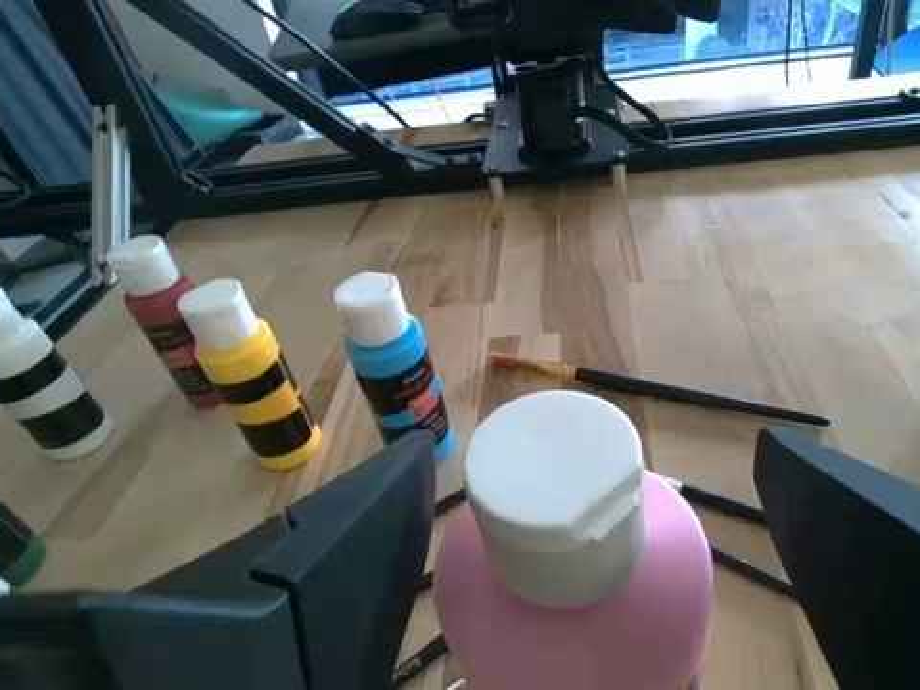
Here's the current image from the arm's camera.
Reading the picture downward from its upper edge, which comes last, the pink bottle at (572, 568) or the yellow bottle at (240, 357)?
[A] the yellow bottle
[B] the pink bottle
[B] the pink bottle
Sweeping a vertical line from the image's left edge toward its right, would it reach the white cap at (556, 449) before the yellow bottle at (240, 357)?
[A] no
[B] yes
[A] no
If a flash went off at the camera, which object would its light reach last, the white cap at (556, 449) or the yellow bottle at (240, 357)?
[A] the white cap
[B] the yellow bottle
[B] the yellow bottle
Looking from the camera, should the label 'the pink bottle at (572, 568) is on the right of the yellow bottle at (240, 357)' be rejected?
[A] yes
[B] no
[B] no
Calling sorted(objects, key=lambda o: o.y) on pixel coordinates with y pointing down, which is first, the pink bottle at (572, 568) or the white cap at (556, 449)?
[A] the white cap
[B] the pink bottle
[A] the white cap
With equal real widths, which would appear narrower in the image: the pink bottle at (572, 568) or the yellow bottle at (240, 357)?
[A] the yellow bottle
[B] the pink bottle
[A] the yellow bottle
